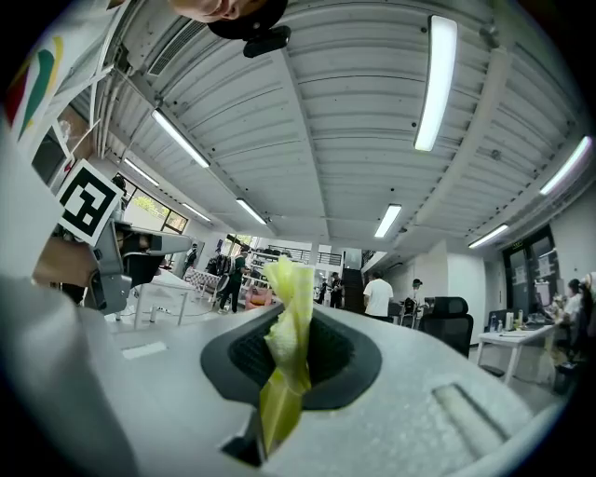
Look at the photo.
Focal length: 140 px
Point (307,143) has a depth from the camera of 60.2 inches.
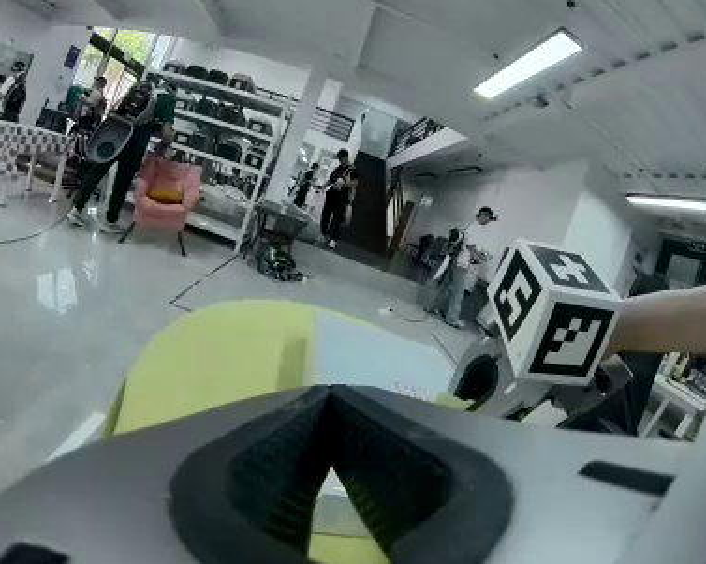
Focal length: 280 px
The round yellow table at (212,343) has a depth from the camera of 13.9 inches.
